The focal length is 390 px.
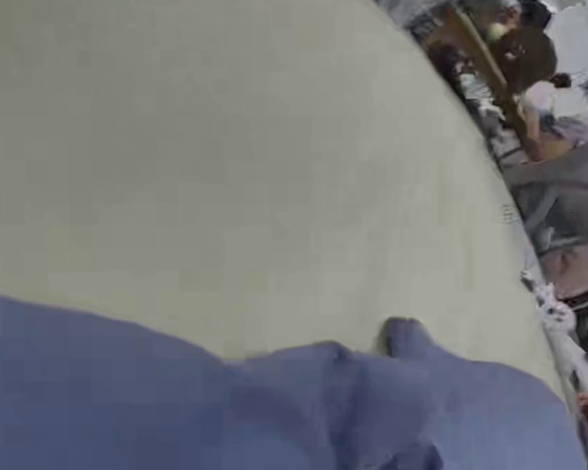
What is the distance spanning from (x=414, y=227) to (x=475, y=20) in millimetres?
1531

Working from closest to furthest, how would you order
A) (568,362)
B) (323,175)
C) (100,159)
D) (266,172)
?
(100,159) → (266,172) → (323,175) → (568,362)

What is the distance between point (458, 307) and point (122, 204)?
0.260m

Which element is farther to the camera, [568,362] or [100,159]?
[568,362]

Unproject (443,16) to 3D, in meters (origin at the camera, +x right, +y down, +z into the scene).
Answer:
(0.480, -0.795, 1.203)

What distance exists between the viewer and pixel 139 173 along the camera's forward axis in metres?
0.131

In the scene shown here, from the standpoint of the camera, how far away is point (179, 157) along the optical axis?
149 millimetres

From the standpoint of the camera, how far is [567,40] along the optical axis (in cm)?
488.0

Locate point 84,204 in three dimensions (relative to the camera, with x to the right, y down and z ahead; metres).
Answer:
(-0.063, -0.012, 0.110)

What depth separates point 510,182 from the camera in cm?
125.0

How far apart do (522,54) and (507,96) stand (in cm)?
19.0

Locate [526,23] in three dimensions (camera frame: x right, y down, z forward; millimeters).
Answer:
(1178, -1233, 1719)

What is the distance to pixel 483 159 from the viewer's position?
849mm

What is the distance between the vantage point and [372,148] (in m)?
0.304

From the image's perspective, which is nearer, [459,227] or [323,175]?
[323,175]

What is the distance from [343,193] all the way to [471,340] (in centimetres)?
16.2

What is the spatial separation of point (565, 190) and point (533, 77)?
19.64 inches

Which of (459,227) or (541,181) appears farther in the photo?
(541,181)

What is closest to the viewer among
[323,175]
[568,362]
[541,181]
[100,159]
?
[100,159]

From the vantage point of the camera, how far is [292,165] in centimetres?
20.5

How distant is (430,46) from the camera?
1305 mm

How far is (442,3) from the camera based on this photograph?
1.139m

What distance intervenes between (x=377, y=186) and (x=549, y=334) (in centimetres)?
48.7
